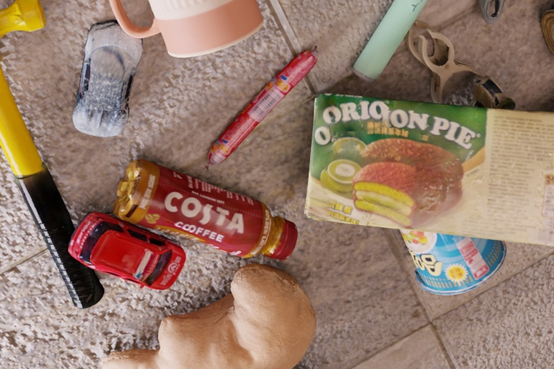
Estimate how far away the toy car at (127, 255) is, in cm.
62.9
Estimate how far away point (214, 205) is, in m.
0.614
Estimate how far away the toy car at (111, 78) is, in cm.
58.5
